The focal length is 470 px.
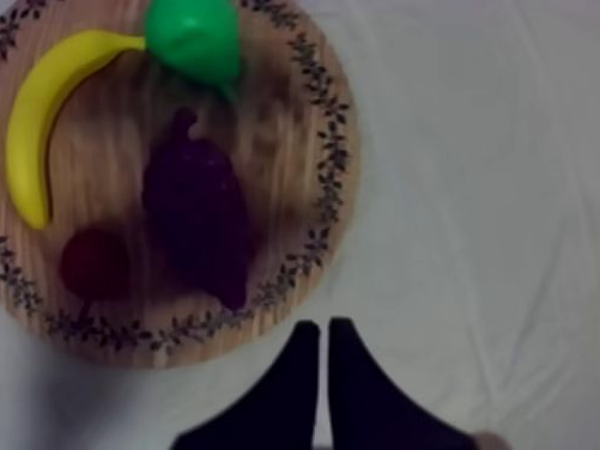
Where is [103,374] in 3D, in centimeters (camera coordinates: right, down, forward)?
(-14.1, 10.5, 29.9)

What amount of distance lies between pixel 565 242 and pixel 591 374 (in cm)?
17.8

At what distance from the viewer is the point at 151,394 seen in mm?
310

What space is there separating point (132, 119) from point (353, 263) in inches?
7.68

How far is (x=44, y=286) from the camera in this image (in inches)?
11.01

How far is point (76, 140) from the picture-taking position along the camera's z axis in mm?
290

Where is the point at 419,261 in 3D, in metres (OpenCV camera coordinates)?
(0.098, 0.030, 0.371)

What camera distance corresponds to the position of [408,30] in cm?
36.1

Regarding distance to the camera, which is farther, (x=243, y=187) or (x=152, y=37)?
(x=243, y=187)

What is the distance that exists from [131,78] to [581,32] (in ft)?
1.363

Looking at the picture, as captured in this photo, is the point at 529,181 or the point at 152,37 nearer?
the point at 152,37

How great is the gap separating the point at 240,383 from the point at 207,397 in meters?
0.027

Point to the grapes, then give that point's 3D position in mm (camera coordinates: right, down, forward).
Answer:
[200, 210], at (-59, -9, 272)

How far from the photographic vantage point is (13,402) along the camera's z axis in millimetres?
276

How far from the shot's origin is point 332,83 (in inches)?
13.16

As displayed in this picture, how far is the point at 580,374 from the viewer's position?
17.57 inches

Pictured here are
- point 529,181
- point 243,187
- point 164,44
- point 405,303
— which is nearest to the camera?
point 164,44

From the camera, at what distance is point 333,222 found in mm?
337
